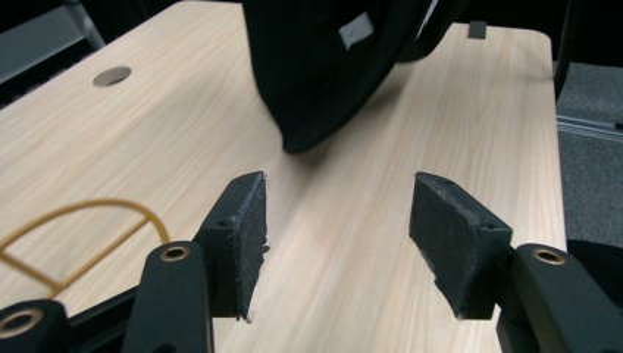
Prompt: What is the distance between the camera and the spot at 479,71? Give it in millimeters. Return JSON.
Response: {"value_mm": 363}

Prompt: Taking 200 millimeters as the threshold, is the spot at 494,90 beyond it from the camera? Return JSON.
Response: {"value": true}

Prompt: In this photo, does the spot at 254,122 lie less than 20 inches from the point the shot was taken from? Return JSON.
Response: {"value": true}

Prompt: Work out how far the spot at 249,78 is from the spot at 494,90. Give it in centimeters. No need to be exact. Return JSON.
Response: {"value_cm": 28}

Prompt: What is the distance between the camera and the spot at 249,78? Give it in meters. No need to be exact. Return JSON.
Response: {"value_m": 0.39}

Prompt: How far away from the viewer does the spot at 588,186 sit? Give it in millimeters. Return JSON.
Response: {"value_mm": 1041}

